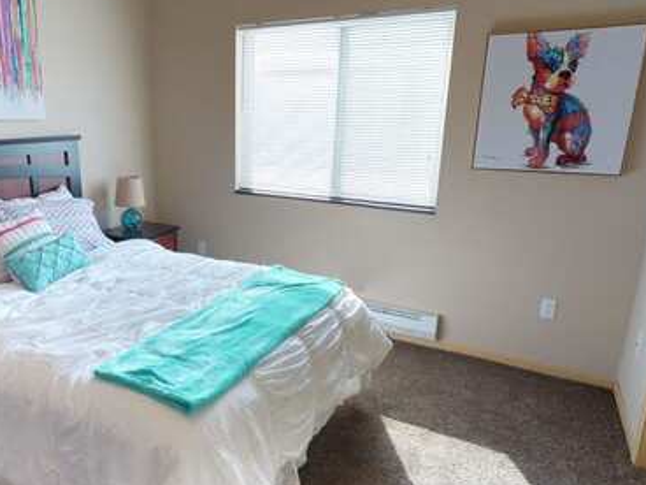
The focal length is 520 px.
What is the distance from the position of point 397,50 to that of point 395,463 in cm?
231

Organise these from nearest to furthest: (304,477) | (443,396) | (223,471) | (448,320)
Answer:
(223,471)
(304,477)
(443,396)
(448,320)

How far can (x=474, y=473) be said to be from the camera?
230cm

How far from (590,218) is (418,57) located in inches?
50.5

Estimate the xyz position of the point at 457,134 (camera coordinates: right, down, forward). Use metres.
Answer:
(0.73, -0.61, 3.17)

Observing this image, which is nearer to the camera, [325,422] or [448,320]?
[325,422]

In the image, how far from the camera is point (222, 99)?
3663 mm

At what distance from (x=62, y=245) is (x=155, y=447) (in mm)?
1456

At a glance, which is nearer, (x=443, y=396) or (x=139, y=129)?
(x=443, y=396)

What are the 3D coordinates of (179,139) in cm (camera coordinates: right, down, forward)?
(-111, -79, 387)

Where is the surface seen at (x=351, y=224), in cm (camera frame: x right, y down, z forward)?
(16, -12, 352)

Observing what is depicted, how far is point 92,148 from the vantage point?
11.0 feet

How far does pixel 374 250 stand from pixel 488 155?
870 millimetres

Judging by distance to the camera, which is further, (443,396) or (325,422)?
(443,396)

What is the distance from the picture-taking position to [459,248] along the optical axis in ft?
10.8

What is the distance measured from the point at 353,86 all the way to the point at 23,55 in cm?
201

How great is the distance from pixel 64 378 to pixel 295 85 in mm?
2617

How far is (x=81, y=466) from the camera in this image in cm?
141

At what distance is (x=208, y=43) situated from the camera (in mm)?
3613

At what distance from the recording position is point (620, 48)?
2.78m

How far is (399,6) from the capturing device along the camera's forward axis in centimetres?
315

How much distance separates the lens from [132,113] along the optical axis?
12.1 feet

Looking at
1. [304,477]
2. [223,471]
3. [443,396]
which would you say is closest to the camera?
[223,471]
